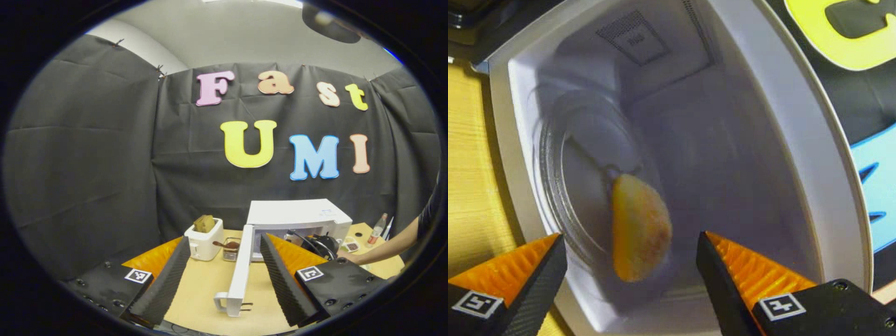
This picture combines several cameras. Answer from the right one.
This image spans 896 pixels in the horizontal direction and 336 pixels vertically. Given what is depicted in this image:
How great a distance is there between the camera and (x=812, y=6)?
438 millimetres

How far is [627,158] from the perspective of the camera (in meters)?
0.335

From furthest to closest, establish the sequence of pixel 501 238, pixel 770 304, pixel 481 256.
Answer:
pixel 501 238
pixel 481 256
pixel 770 304

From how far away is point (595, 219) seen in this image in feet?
0.759

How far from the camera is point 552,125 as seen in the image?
214mm

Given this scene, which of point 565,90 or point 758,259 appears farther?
point 565,90

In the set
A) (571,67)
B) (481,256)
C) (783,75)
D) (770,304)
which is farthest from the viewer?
(571,67)

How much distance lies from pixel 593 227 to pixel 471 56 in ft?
0.678

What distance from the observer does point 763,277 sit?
0.352 feet

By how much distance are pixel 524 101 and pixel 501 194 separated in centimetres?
9.4

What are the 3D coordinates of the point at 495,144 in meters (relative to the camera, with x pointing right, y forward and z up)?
(-0.158, 0.200, 0.019)

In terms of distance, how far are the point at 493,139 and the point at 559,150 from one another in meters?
0.065

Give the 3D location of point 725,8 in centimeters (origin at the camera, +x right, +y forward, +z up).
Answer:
(3.4, 12.2, 9.9)

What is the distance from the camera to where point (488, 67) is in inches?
7.20

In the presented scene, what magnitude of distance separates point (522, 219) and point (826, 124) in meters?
0.217

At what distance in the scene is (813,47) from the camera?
436 mm

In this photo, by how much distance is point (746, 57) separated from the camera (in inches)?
4.90

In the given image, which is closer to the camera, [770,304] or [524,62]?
[770,304]

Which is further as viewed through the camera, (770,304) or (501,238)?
(501,238)

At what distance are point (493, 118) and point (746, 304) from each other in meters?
0.252

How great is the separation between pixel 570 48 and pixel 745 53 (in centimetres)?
16.1

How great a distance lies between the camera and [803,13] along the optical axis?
0.444 metres

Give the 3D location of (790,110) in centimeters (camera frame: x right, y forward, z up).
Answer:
(5.9, 11.9, 3.0)
